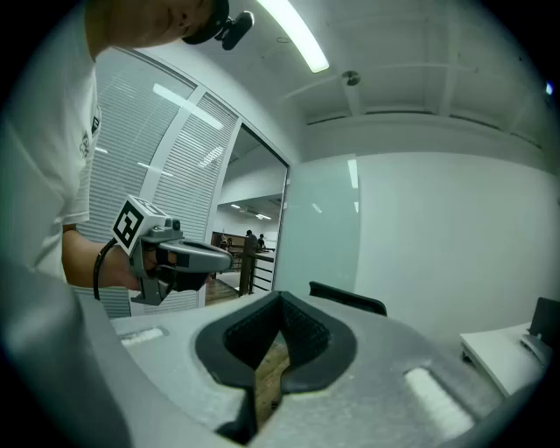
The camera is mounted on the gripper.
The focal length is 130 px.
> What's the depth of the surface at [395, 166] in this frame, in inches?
I'd say 53.4 in.
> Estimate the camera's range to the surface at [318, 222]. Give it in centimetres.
Close to 157.5 cm.
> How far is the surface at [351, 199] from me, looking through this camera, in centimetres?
140.3 cm.
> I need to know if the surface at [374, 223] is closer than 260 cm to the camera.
Yes
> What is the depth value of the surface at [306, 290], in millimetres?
I'd estimate 1497 mm.
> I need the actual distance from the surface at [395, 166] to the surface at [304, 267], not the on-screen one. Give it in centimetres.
About 181.3 cm, straight-line.
